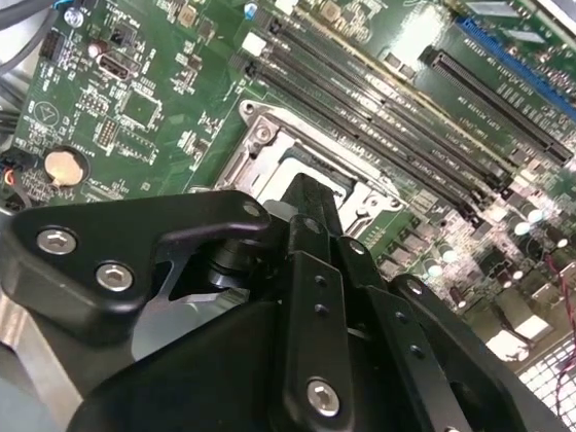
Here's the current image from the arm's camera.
Which is the closer of the two, the spot at pixel column 148, row 18 or the spot at pixel column 177, row 183?
Answer:
the spot at pixel column 148, row 18
Camera-to-spot at pixel column 320, row 81 range? Round it.
Answer:
20 cm
Is the spot at pixel column 143, row 159 in excess of 40 cm from the lens? (yes/no)
Answer:
no
